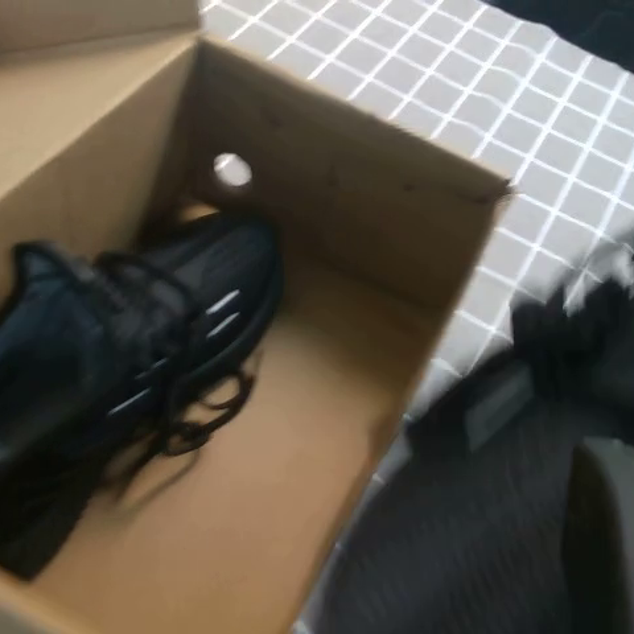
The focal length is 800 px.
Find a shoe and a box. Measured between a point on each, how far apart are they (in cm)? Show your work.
Shoe: at (90, 366), depth ~ 37.8 cm
Box: at (95, 118), depth ~ 40.8 cm
Offset across the image ~ 12.5 cm
Depth offset = 40.8 - 37.8 = 3.0 cm
Distance = sqrt(offset across the image**2 + depth offset**2) = sqrt(12.5**2 + 3.0**2) = 12.9 cm
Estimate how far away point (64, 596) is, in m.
0.39
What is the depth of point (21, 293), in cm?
36.5
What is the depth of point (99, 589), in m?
0.39
